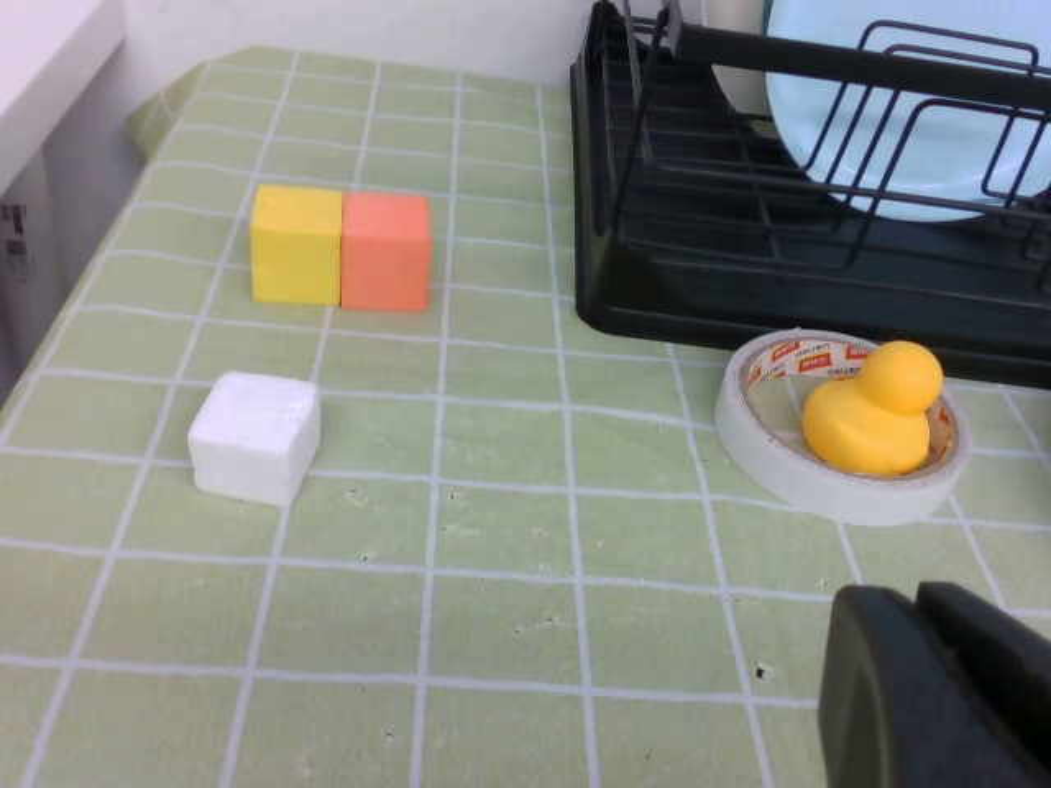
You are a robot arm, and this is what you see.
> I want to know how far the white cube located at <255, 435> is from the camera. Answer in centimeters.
33.4 cm
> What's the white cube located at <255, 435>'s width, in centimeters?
4.3 cm
